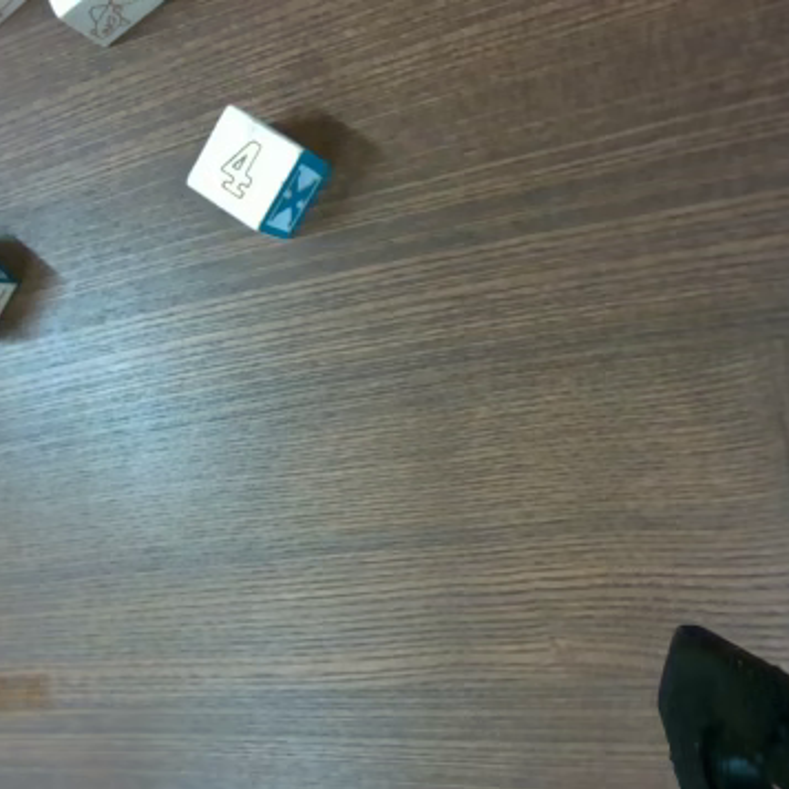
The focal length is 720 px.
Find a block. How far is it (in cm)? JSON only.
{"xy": [257, 175], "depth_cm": 22.9}
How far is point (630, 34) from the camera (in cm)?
22.0
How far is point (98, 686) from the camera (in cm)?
30.0
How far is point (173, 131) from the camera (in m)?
0.268
